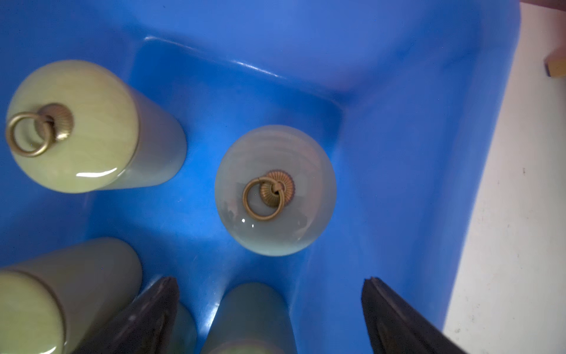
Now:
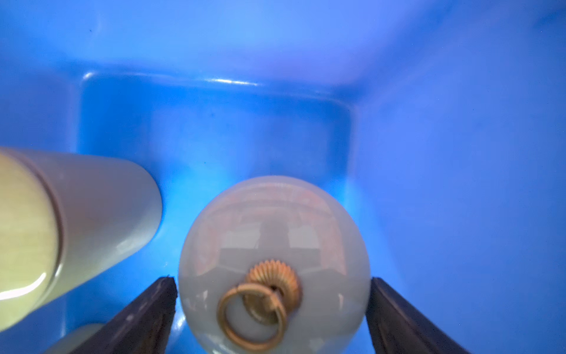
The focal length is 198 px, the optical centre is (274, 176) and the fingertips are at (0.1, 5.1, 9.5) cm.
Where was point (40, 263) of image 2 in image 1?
[120, 159]
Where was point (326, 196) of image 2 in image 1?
[318, 145]
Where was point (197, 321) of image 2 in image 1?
[225, 204]
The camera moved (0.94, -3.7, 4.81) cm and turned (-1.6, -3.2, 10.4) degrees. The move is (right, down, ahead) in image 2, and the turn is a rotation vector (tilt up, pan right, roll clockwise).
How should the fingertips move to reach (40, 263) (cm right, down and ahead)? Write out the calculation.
Same point in image 1: (120, 159)
Lens distortion: small
With the camera's turn undone = (120, 159) rotated by (1.6, 3.2, -10.4) degrees = (136, 180)
Parallax in x = 136 − 40 = 96 px
Pixels from centre = 136 − 274 = -138 px
Depth = (focal length × move right − pixels from centre × move ahead) / parallax = (198 × 0.94 − (-138) × 4.81) / 96 = (186.12 − (-663.78)) / 96 = 849.9 / 96 = 8.9 cm
Right of the camera ≈ -10.5 cm
Down from the camera ≈ 3.6 cm
Offset = (right, down, depth) − fingertips = (-10.5, 3.6, 8.9) − (0.1, 5.1, 9.5) = (-10.6, -1.5, -0.6) cm
Between the fingers? no
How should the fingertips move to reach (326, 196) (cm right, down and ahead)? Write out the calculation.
Same point in image 1: (318, 145)
Lens distortion: small
With the camera's turn undone = (318, 145) rotated by (1.6, 3.2, -10.4) degrees = (323, 130)
Parallax in y = 130 − 196 = -66 px
Pixels from centre = 130 − 176 = -46 px
Depth = (focal length × move down − pixels from centre × move ahead) / parallax = (198 × (-3.7) − (-46) × 4.81) / (-66) = (-732.6 − (-221.26)) / (-66) = -511.34 / (-66) = 7.7 cm
Right of the camera = (x − centre x) × depth / focal length = (326 − 274) × 7.7 / 198 = 2.0 cm
Down from the camera = (y − centre y) × depth / focal length = (196 − 176) × 7.7 / 198 = 0.8 cm
Offset = (right, down, depth) − fingertips = (2.0, 0.8, 7.7) − (0.1, 5.1, 9.5) = (1.9, -4.3, -1.8) cm
Between the fingers? no
